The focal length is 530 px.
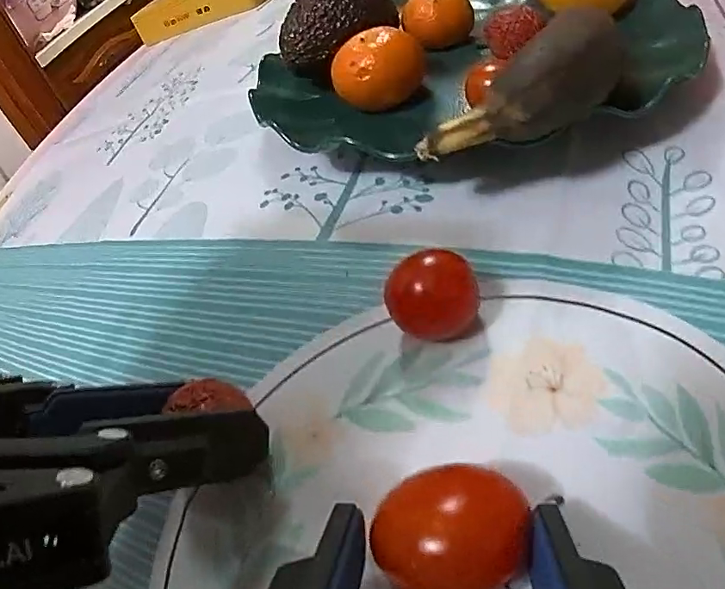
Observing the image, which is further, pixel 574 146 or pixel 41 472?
pixel 574 146

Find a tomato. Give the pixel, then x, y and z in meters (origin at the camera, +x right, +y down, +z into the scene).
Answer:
(449,531), at (0.017, 0.048, 0.098)

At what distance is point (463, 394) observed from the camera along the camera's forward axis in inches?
5.79

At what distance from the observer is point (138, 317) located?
0.733ft

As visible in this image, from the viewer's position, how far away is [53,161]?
1.406ft

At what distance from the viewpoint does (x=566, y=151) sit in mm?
200

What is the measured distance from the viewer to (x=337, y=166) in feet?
0.79

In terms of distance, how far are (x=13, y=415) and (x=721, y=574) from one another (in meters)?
0.20

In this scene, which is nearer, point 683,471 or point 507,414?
point 683,471

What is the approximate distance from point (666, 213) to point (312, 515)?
6.14 inches

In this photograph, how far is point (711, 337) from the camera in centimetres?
13.1

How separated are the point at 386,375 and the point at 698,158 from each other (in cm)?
15.2

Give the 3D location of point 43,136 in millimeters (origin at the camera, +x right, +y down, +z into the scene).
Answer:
(-803, -421, 1104)

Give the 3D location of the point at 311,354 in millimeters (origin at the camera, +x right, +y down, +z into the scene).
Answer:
(-17, 20, 175)

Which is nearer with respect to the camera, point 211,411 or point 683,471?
point 683,471

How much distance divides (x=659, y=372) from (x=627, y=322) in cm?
1.9

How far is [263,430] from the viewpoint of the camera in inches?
5.64

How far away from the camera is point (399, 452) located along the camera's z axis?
143 mm
